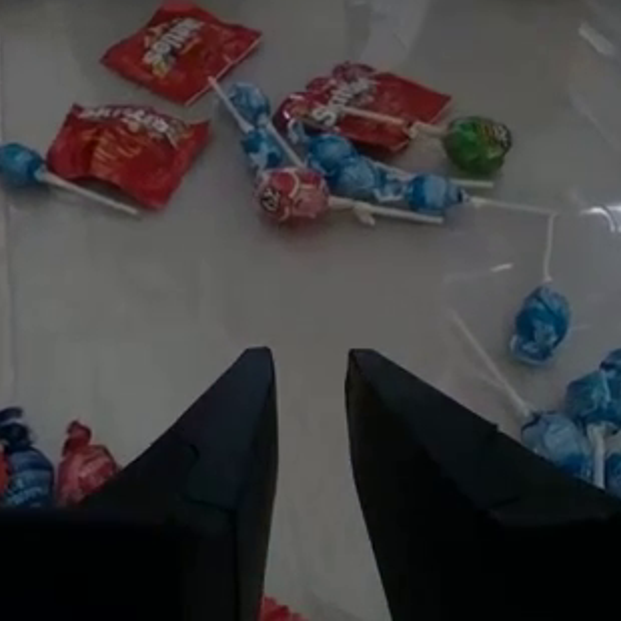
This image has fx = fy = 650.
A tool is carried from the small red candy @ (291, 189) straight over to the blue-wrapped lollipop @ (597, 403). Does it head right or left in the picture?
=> Right
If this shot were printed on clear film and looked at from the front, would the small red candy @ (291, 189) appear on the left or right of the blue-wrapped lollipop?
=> Left
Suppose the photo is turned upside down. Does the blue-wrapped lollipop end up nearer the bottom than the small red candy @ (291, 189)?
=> No
